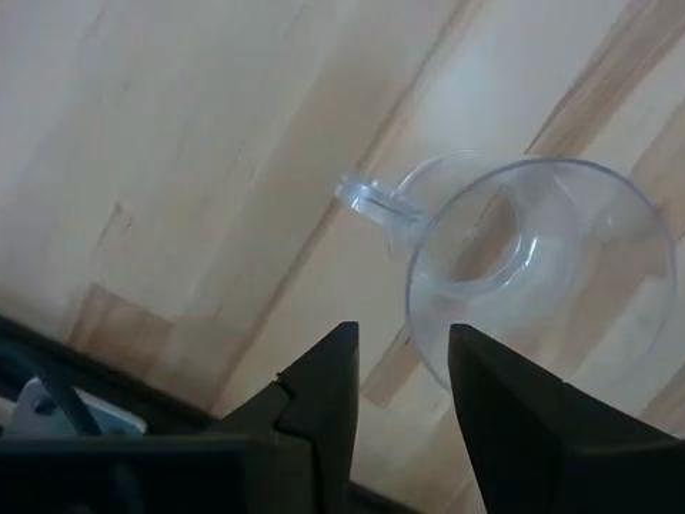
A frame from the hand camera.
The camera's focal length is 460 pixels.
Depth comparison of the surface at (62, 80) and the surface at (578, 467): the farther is the surface at (62, 80).
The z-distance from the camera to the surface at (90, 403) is 19.5 centimetres.
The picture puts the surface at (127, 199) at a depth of 19.4 centimetres.
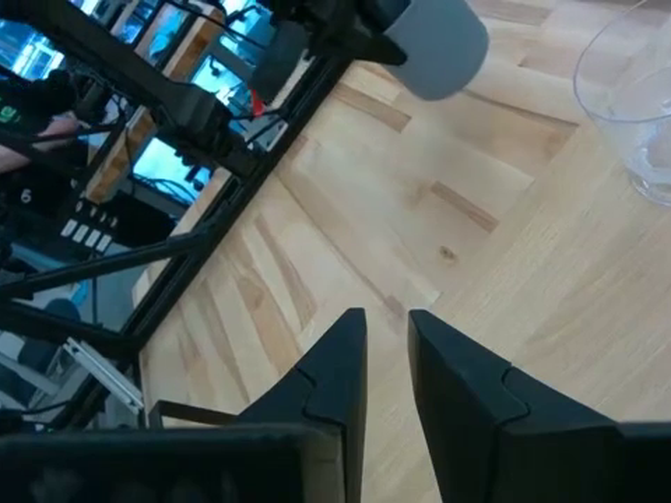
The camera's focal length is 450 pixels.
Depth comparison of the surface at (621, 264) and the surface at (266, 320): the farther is the surface at (266, 320).
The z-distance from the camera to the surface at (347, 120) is 60.0 centimetres.
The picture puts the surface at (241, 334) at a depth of 57.0 centimetres.
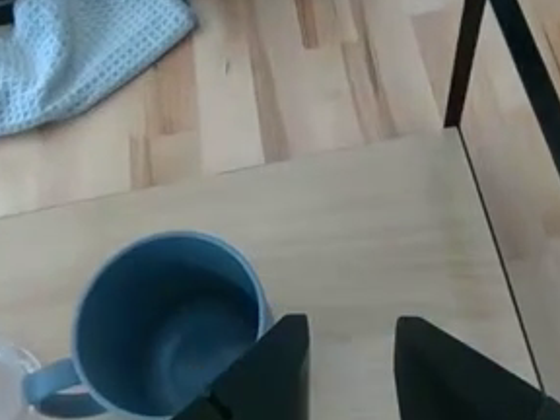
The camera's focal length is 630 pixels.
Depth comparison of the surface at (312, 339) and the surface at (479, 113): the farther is the surface at (479, 113).
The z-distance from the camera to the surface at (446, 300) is 35.0 centimetres.
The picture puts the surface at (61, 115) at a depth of 49.7 centimetres.
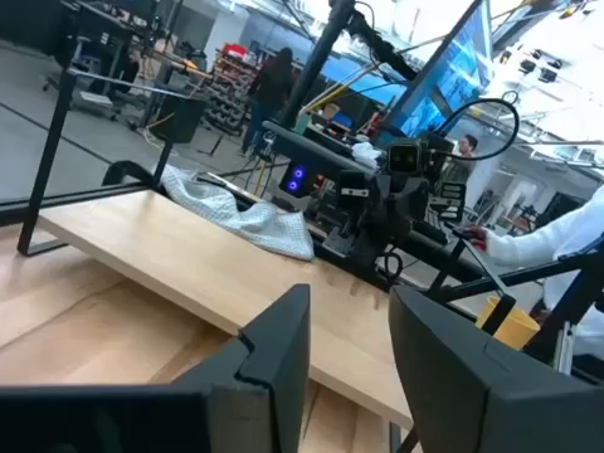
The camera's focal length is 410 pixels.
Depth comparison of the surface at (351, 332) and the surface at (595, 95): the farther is the surface at (595, 95).
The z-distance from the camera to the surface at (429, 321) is 8.0 centimetres.
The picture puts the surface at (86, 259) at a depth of 43.9 centimetres.
